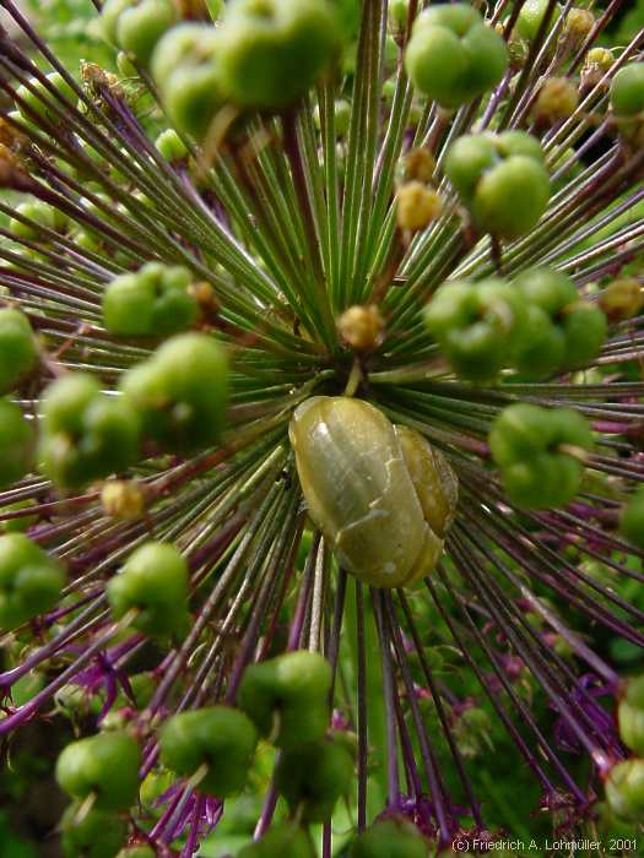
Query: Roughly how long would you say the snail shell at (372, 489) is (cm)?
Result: 2.0 cm
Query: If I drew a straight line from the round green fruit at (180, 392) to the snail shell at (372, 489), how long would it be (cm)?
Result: 3.0 cm
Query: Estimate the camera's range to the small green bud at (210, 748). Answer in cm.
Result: 11.2 cm
